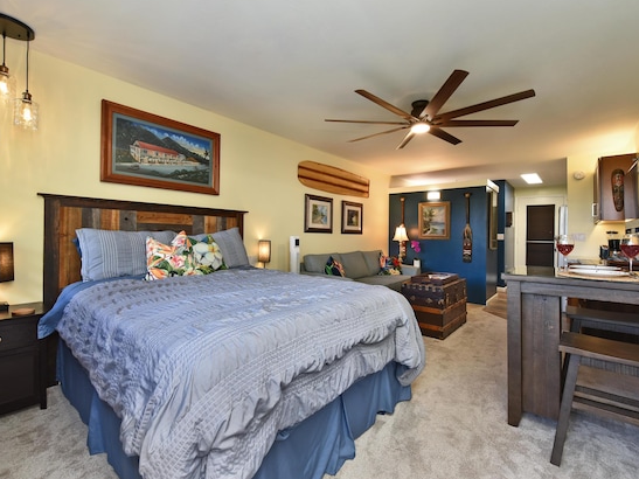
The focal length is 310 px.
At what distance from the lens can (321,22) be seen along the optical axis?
2050 mm

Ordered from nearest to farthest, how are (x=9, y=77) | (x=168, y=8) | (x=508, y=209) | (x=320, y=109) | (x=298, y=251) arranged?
(x=168, y=8), (x=9, y=77), (x=320, y=109), (x=298, y=251), (x=508, y=209)

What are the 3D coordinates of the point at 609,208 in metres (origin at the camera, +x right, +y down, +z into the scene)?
(3.31, -0.35, 3.43)

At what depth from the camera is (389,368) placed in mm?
2123

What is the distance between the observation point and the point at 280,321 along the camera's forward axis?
1383 millimetres

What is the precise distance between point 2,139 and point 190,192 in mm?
1446

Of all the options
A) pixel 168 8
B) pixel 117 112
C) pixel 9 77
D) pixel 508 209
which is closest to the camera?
pixel 168 8

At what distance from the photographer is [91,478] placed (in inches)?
60.5

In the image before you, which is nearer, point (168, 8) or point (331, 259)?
point (168, 8)

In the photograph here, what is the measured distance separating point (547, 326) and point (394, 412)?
1131 millimetres

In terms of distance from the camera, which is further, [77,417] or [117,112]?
[117,112]

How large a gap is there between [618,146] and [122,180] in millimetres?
6399

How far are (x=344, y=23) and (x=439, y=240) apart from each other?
16.0 ft

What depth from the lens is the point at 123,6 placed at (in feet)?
6.47

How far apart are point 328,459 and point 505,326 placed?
139 inches

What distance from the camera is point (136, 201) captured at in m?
3.03

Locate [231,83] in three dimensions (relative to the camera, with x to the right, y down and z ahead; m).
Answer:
(-0.81, -1.45, 2.91)

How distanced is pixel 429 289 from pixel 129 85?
3.88m

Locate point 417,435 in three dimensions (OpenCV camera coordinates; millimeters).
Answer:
(600, 1192, 1855)

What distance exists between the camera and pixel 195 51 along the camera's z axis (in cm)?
243

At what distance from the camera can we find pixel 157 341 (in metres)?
1.21

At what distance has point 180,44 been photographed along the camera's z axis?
7.69ft

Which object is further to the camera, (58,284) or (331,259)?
(331,259)
